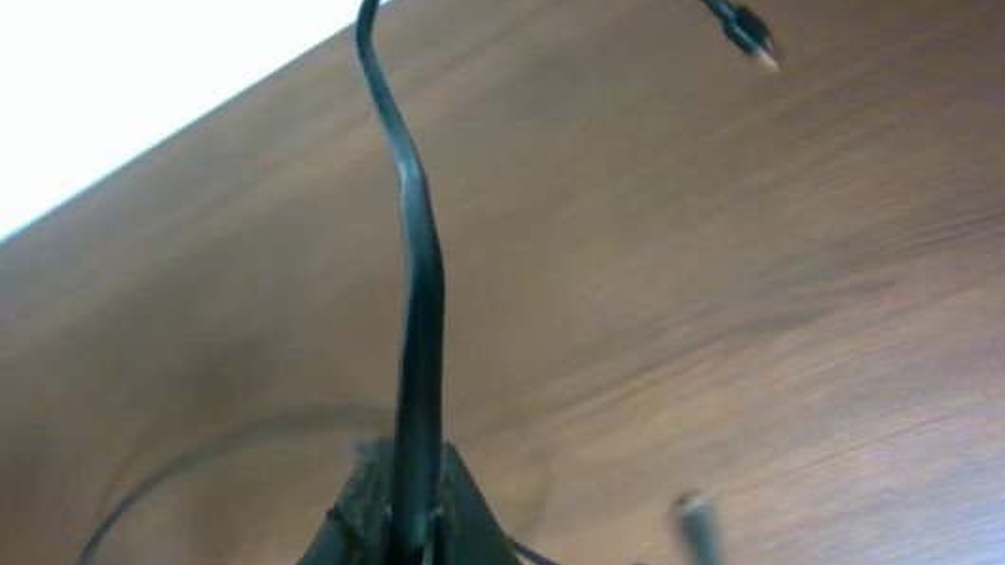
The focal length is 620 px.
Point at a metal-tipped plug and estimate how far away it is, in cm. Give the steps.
Position in the image: (748, 29)
Opposite edges: (730, 16), (774, 54)
Apparent size = √((774 − 730)² + (54 − 16)²) = 58 px
Real size ≈ 4.5 cm
Distance = focal length × real size ÷ apparent size = 620 × 4.5 ÷ 58 = 48.1 cm
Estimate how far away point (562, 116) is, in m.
0.483
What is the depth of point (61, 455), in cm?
55.0
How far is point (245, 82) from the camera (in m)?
0.617
